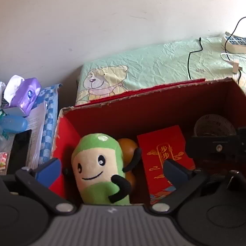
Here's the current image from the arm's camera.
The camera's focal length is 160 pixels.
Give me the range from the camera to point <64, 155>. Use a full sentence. Relative to the camera, point <64, 155> sits at a depth of 22.4 cm.
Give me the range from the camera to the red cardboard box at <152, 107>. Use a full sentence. Relative to the camera, the red cardboard box at <152, 107> sits at a depth of 25.4 cm.
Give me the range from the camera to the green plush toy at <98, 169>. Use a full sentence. Relative to the camera, the green plush toy at <98, 169> sits at a depth of 19.6 cm.
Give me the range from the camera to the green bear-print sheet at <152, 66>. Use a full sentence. Relative to the camera, the green bear-print sheet at <152, 66> sits at a depth of 49.6 cm.
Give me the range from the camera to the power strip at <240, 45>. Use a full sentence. Relative to the camera, the power strip at <240, 45> sits at a depth of 43.7 cm.
